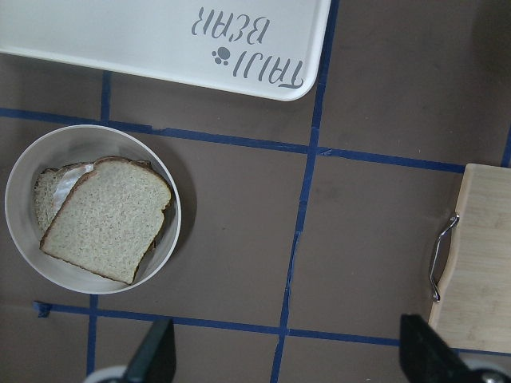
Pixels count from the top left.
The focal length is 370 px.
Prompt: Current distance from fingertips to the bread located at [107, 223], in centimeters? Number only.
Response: 31.0

